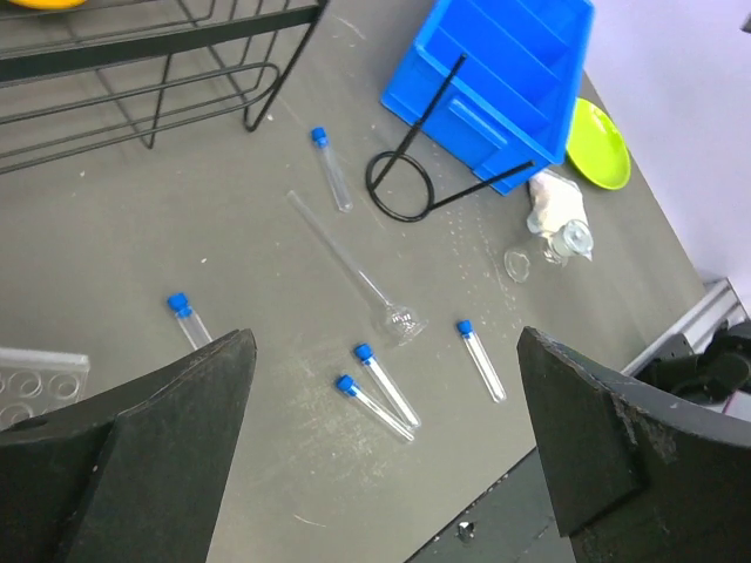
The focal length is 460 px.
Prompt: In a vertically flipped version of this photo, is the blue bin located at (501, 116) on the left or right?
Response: Right

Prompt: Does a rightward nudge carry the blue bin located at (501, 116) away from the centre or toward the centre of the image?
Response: Away from the centre

